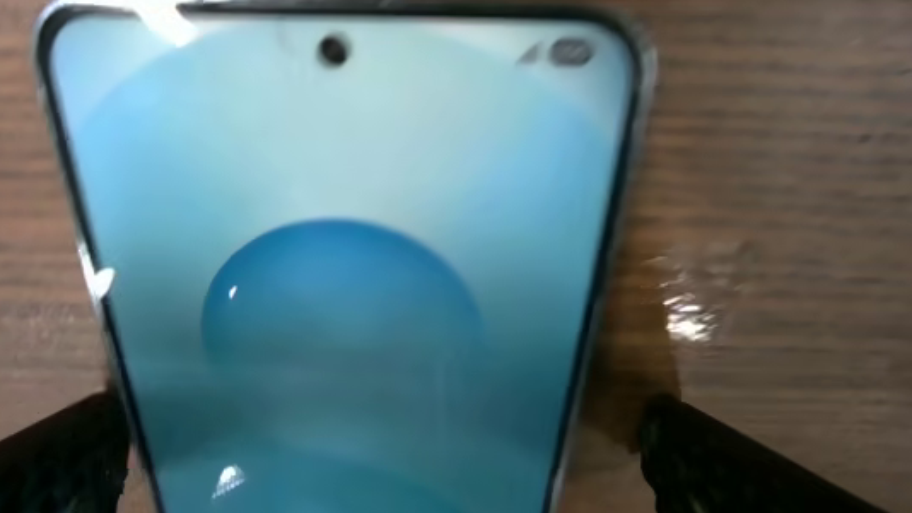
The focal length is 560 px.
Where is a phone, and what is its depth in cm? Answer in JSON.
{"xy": [347, 159], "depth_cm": 6.7}
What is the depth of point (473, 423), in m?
0.085
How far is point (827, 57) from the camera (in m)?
0.070
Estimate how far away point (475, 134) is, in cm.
6.6
